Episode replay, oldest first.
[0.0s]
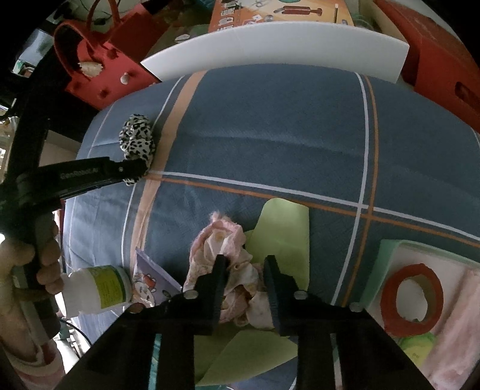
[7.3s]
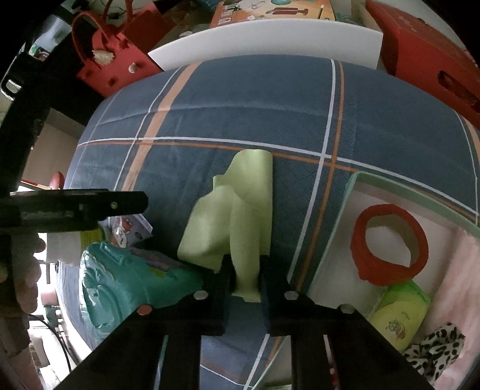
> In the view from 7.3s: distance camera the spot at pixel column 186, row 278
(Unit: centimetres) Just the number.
11.4
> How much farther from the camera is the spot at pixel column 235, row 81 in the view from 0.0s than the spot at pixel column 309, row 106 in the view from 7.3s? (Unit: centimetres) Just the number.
2.8
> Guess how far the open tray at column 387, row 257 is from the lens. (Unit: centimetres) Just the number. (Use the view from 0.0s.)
8.7
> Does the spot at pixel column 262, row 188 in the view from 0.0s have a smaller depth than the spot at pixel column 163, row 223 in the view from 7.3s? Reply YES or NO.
YES
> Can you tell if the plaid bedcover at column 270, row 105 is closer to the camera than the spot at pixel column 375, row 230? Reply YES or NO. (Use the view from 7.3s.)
NO
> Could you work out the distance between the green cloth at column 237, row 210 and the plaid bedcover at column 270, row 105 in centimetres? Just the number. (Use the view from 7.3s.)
11.3
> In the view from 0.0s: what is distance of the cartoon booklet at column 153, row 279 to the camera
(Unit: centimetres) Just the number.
14.3
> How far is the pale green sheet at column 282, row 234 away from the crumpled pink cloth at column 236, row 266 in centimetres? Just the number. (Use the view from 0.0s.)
4.2
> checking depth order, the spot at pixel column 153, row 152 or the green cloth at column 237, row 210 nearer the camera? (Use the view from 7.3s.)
green cloth at column 237, row 210
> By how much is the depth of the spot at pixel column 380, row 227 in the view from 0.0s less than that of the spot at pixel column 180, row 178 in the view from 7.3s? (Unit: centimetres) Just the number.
5.9
